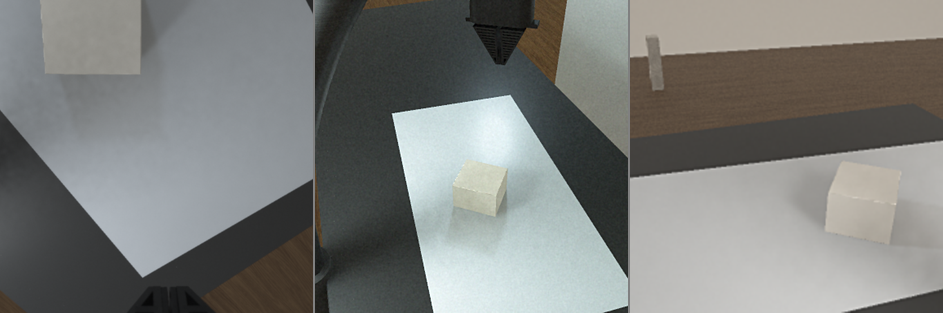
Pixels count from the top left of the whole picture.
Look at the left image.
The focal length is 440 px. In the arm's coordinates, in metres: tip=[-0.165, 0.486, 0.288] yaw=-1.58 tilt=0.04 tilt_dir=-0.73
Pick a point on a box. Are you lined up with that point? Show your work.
Box: pixel (91, 25)
Spot straight below the gripper: (141, 72)
Offset right in the image ≈ -0.050 m
Offset up in the image ≈ 0.061 m
Image right, in the arm's axes = (cos(yaw), sin(yaw)) = (cos(-1.58), sin(-1.58)) = (-0.009, -1.000)
Image up, in the arm's axes = (-sin(yaw), cos(yaw)) = (1.000, -0.009)
Move = offset right × image right + offset up × image up = -0.050 × (-0.009, -1.000) + 0.061 × (1.000, -0.009) = (0.061, 0.049) m
Goal = tip + move = (-0.165, 0.486) + (0.061, 0.049) = (-0.104, 0.535) m
Length of the move = √(0.061² + 0.049²) = 0.078 m
Lined up (within 0.02 m)? 0.078 ≥ 0.02, so no
